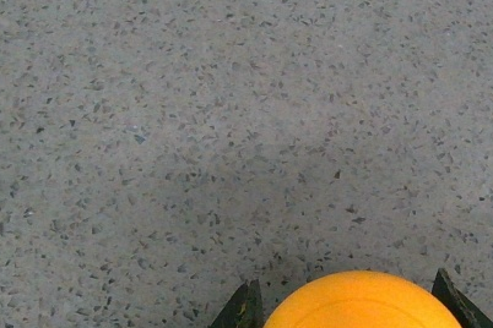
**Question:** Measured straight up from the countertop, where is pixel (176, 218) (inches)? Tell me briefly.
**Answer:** Its height is 0.0 inches.

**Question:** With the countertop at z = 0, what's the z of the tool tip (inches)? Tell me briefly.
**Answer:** The tips are 2.0 inches up.

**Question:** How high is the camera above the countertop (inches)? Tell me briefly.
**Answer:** The camera is at 5.9 inches.

